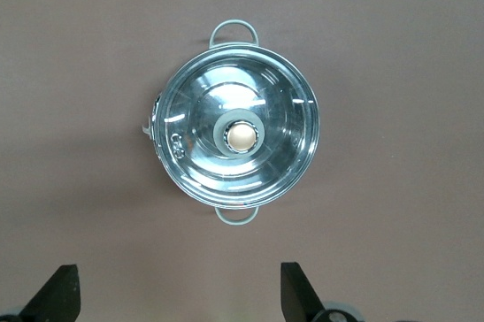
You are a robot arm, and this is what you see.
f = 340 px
Which direction along the image's vertical axis must the gripper shift to point at the pot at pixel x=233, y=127?
up
how far left or right do the fingers have to go to be in line with the pot
Give it in centimeters. Round it.
right: 5 cm
What distance is the pot from the camera at? Give it in centimeters. Round it.
45 cm
